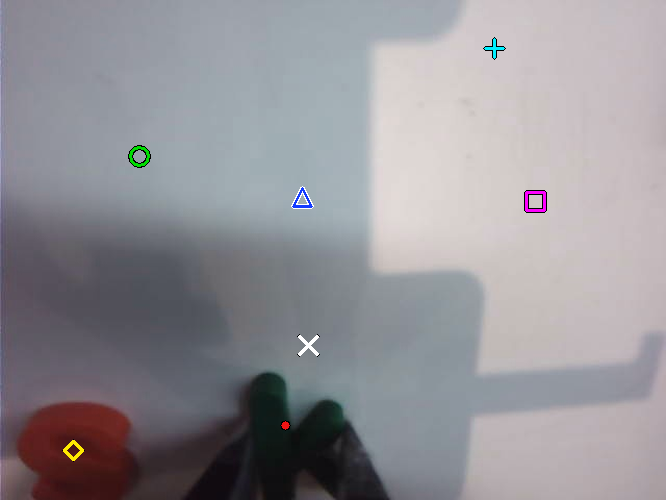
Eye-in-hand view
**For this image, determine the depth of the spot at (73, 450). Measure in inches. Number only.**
3.4

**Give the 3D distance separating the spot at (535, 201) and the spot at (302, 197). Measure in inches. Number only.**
1.6

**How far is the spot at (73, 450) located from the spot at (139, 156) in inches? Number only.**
2.2

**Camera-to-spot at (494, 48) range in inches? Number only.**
2.9

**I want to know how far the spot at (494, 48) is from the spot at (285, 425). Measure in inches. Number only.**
2.9

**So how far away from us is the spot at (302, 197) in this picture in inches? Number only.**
3.1

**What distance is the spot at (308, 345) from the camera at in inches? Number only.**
3.6

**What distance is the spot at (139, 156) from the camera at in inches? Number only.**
2.9

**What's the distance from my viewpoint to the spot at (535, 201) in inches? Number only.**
3.3

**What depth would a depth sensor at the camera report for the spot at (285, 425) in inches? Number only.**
3.4

